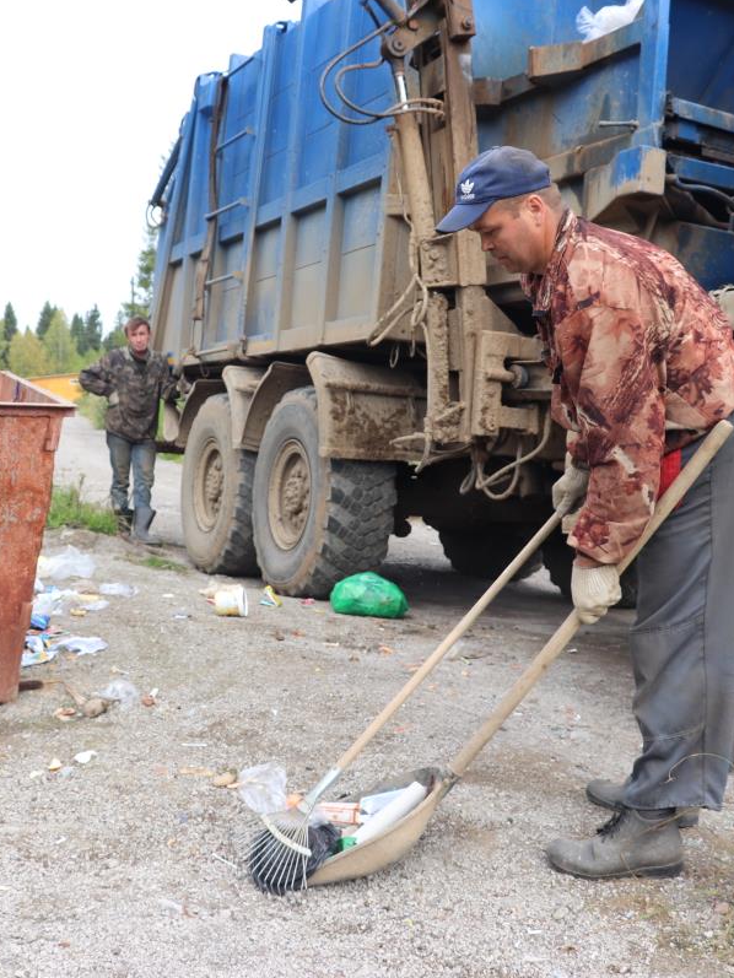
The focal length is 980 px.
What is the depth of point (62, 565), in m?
5.699
